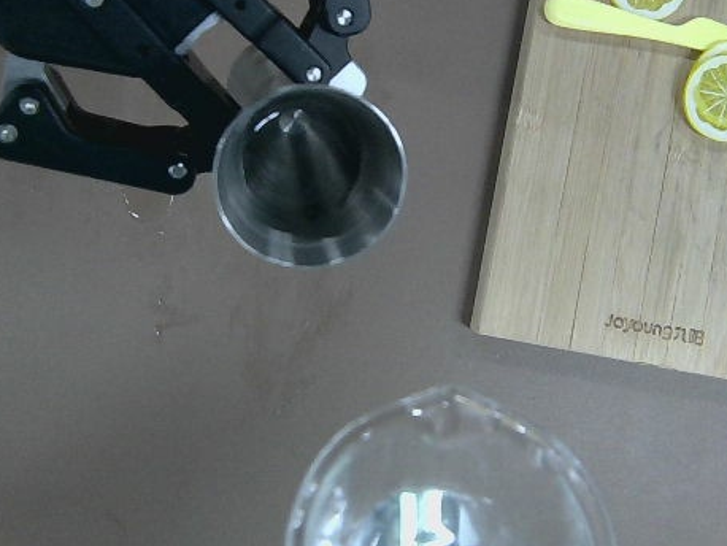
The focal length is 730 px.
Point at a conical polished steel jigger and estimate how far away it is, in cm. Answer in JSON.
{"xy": [311, 159], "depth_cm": 22.2}
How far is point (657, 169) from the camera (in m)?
0.492
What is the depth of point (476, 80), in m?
0.497
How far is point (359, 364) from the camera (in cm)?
47.7
